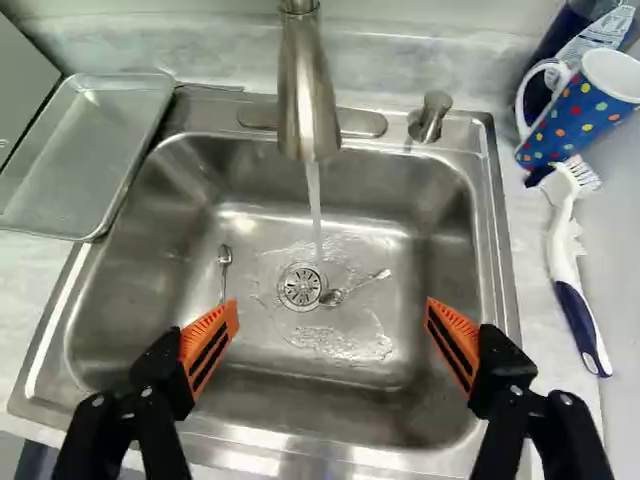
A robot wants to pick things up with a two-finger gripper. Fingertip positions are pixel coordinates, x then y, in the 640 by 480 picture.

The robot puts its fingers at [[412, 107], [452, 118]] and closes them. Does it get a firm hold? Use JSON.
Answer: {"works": true}

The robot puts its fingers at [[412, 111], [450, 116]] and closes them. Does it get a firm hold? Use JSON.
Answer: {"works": true}

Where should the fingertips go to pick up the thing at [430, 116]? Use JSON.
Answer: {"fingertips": [[413, 109], [450, 122]]}

